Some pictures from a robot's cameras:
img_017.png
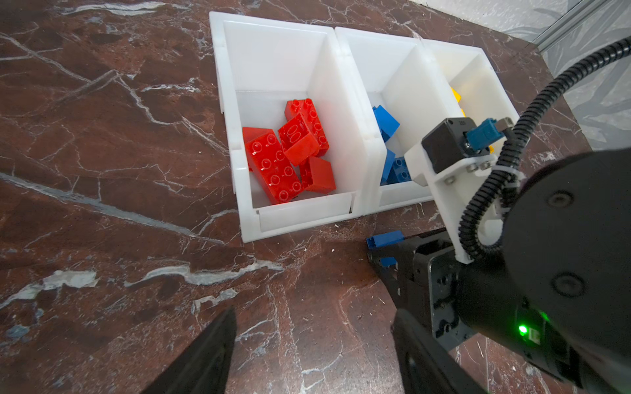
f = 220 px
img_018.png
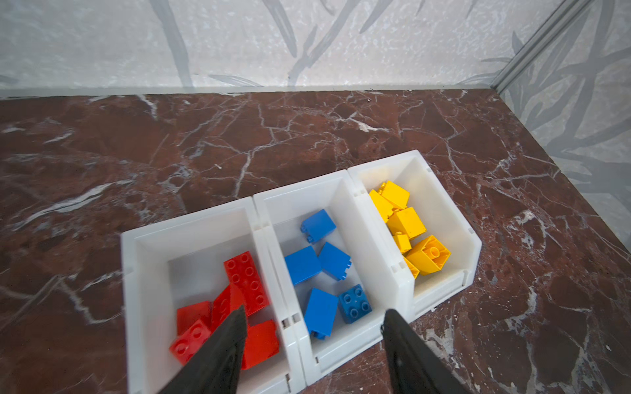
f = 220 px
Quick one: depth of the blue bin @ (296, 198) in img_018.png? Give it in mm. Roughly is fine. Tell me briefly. It's 272 millimeters away.
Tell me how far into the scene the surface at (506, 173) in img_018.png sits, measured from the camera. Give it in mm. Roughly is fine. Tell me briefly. About 456 millimeters from the camera.
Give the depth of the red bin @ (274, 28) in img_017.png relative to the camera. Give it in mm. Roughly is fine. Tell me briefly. I'd estimate 207 millimeters.
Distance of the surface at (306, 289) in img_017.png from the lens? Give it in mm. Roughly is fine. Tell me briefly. Somewhere near 217 millimeters.
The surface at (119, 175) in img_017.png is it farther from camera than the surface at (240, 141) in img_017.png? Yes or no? yes
